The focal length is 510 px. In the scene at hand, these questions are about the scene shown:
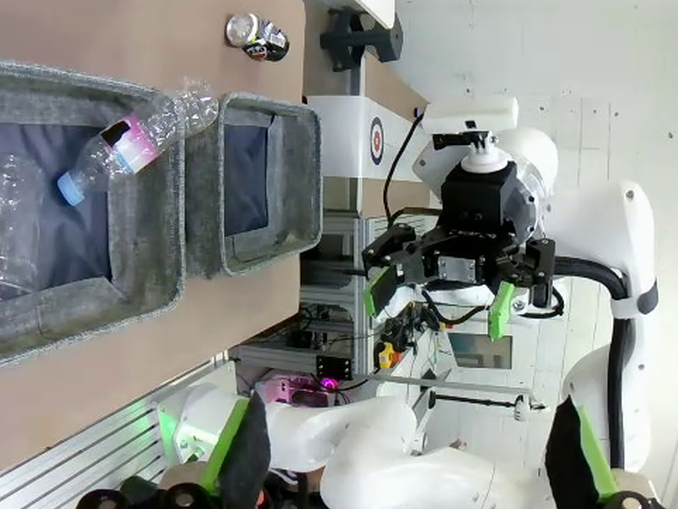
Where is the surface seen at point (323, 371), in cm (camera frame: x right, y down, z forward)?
(-6.5, 46.4, 200.2)

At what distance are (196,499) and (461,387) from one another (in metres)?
2.911

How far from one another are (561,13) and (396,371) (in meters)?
2.492

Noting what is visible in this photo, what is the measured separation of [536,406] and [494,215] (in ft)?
8.731

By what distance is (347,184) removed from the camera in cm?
180.5

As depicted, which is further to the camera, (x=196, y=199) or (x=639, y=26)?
(x=639, y=26)

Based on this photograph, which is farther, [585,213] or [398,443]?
[398,443]

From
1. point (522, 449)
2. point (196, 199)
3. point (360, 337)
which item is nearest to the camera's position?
point (196, 199)

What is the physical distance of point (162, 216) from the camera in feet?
1.717

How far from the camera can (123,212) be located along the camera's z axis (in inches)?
20.77

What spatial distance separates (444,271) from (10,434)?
42.3 centimetres

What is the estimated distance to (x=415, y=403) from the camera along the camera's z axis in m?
2.472

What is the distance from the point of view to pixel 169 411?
0.826 metres

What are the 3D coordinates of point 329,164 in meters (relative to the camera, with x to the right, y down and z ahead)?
(-0.037, -0.315, 1.774)

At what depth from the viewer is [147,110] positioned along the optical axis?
17.39 inches

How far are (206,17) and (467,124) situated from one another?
0.435 m

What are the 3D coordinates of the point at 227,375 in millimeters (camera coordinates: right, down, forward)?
(-224, 238, 986)

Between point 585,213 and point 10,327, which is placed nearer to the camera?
point 10,327

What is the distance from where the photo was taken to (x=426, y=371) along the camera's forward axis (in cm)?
262.1

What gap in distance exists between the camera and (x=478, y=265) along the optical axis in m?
0.374

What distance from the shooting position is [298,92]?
3.001 ft

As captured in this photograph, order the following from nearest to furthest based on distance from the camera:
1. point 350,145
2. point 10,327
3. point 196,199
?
1. point 10,327
2. point 196,199
3. point 350,145

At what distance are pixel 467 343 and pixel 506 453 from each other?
1.073m
